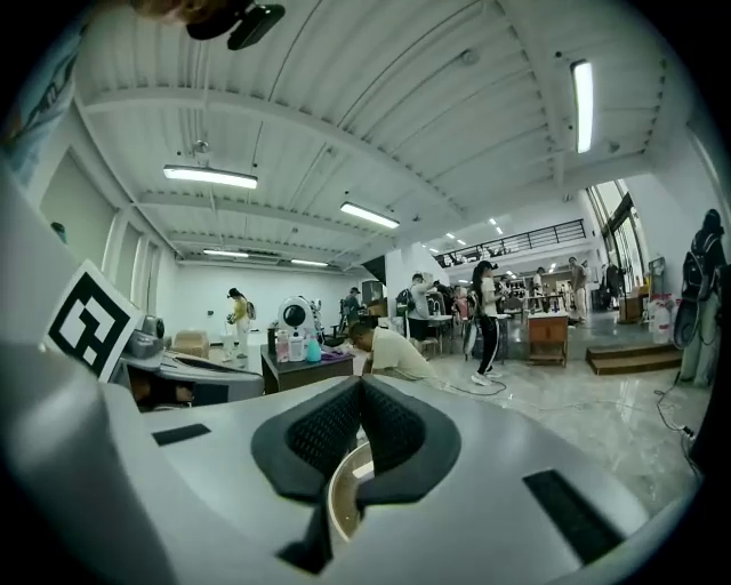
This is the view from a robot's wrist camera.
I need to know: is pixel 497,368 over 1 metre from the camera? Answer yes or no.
Yes.

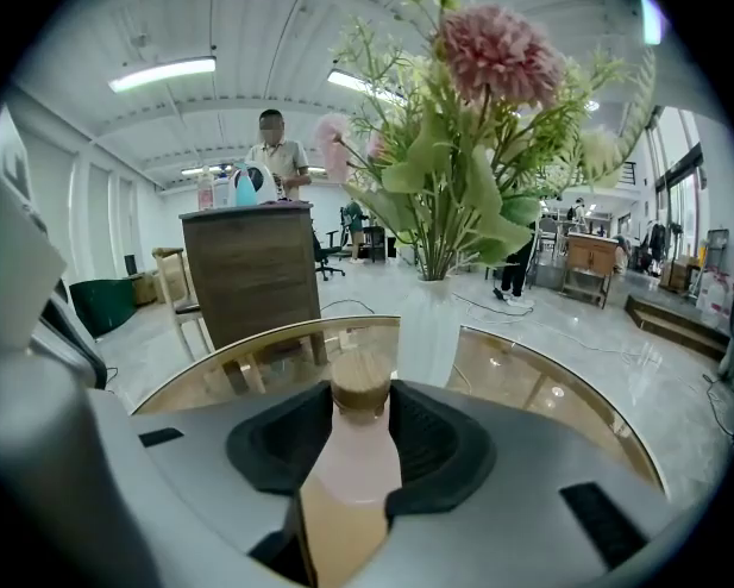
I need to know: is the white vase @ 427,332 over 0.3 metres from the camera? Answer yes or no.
No.

